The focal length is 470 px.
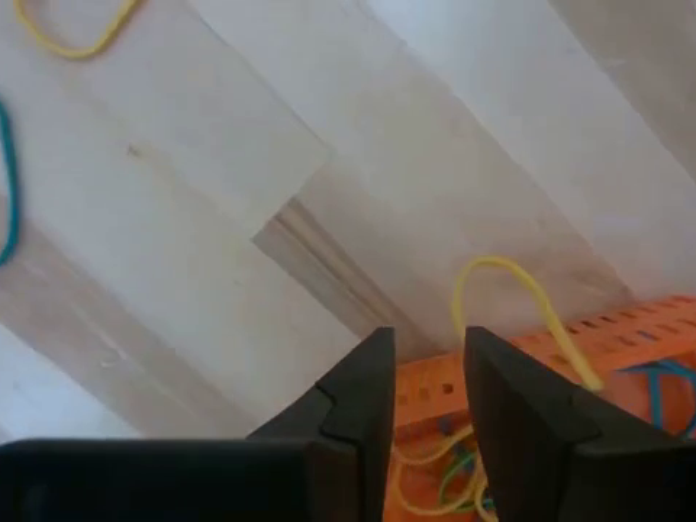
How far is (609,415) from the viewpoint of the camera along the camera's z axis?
63 millimetres

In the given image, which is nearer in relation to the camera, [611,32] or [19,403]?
[611,32]

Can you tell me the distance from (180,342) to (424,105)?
127 mm

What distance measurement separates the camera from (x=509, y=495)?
77 mm

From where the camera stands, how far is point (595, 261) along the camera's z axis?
0.171 m

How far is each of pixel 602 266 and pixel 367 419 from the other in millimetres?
144

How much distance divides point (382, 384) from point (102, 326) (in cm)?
14.8

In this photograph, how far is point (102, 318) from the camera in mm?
185

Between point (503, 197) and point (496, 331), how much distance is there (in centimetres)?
5.1

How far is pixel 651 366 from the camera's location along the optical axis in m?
0.174

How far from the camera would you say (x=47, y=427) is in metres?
0.196

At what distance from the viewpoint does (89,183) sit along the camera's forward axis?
0.175m

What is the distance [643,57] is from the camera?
15.6 centimetres

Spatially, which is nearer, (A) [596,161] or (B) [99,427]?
(A) [596,161]

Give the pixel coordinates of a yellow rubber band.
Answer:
(479, 276)

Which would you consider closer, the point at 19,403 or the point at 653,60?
the point at 653,60

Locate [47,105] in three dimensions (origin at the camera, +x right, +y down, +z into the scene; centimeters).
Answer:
(-10.3, -5.4, 17.0)

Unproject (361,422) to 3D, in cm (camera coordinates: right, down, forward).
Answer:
(0.2, 2.2, 6.4)
